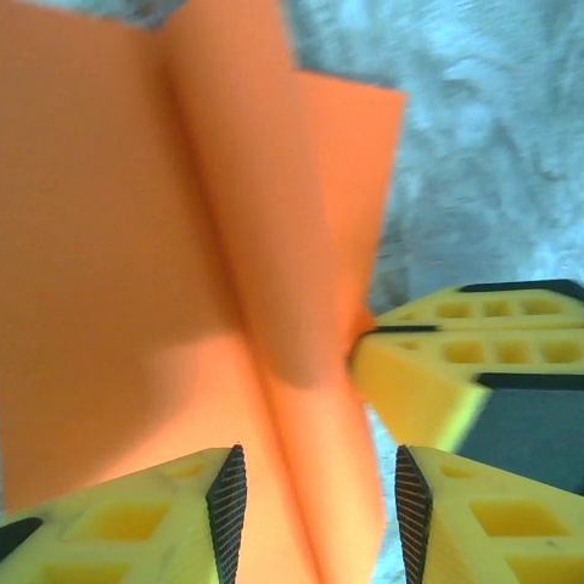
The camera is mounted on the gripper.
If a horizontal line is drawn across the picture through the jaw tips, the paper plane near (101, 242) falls above it.
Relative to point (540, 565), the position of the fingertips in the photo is higher.
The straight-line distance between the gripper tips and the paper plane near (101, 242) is 2.3 inches.
